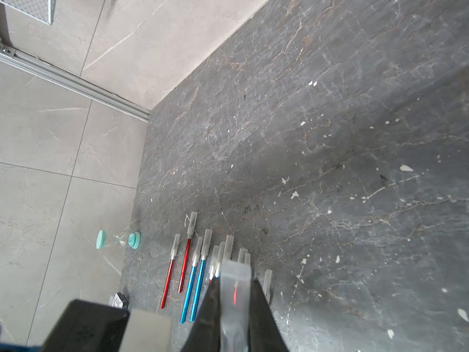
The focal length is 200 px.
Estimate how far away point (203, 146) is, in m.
0.436
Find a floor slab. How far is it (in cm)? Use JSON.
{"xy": [22, 117], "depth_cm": 57.7}
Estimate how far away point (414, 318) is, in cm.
16.0
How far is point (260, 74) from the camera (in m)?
0.354
